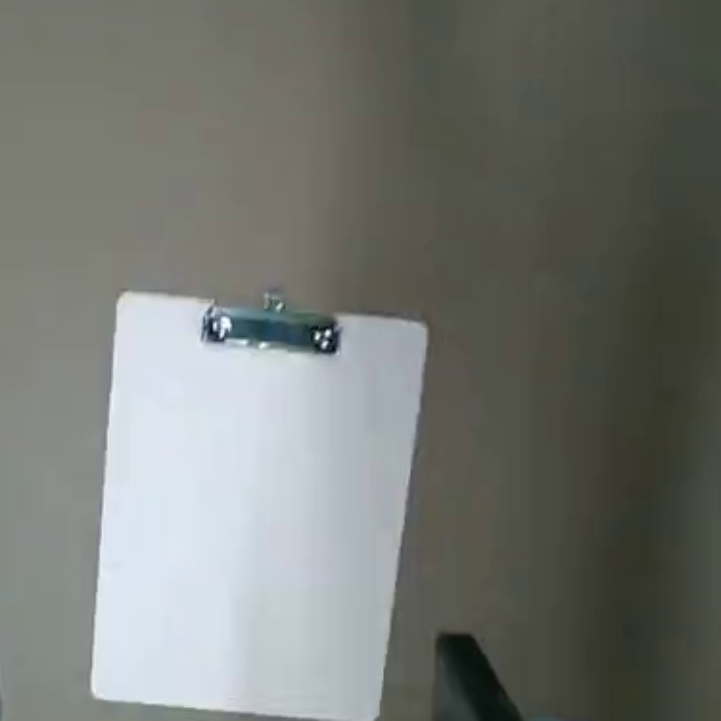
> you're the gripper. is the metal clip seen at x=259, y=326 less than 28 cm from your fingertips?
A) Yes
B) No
B)
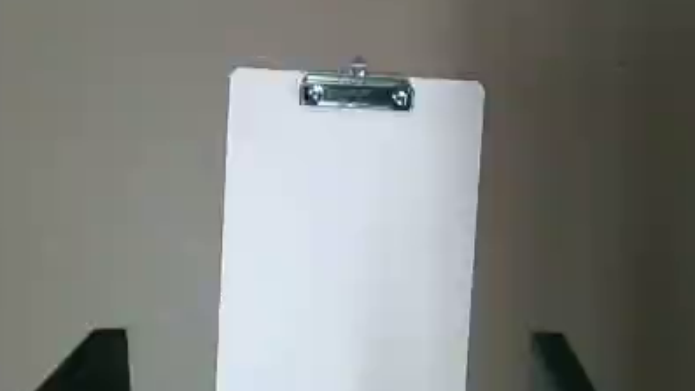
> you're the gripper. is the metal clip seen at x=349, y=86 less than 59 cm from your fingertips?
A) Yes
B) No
A)
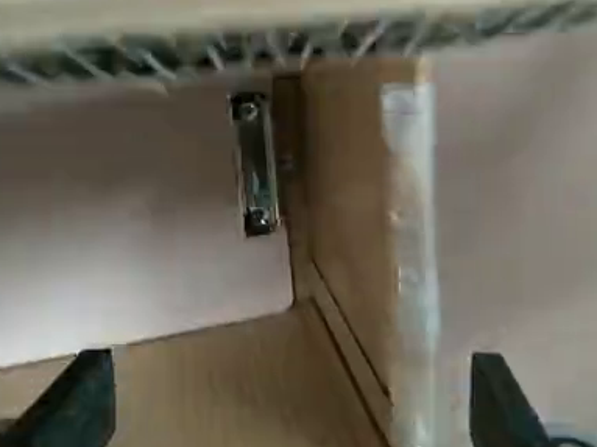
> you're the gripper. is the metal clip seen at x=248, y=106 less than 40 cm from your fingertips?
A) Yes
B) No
A)
